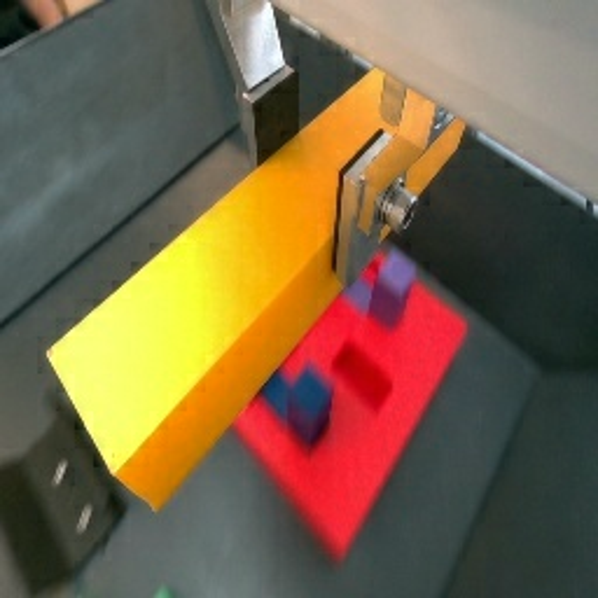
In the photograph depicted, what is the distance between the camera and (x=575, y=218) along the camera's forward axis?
0.35 m

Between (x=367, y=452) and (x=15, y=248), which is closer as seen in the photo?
(x=367, y=452)

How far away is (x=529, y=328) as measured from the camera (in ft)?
1.41

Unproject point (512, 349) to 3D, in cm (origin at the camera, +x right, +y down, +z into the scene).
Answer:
(27.6, 4.8, 45.3)

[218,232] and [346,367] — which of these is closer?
[218,232]

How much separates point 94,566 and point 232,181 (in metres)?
0.42

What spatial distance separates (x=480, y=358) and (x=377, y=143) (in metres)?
0.39

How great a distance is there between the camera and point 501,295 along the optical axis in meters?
0.44

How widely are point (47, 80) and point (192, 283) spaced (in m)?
0.52

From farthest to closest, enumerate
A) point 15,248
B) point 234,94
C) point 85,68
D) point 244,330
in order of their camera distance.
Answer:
point 234,94, point 85,68, point 15,248, point 244,330

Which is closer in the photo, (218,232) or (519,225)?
(218,232)

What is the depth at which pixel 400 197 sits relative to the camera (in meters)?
0.12

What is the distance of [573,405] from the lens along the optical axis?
0.39 meters

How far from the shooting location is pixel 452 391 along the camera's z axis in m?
0.43

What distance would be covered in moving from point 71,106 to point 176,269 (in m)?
0.50

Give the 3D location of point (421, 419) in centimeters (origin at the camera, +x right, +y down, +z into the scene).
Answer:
(14.9, 10.4, 41.7)

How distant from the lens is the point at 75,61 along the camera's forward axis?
0.51 m

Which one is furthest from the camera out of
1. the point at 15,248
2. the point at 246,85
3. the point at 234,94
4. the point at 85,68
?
the point at 234,94

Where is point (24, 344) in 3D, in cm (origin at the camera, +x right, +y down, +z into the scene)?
(-34.4, 4.4, 46.3)

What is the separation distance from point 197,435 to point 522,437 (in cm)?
40.1

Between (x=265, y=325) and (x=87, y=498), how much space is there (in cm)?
35.4

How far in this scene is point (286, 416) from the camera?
14.69 inches

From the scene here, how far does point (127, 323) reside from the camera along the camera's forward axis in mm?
120
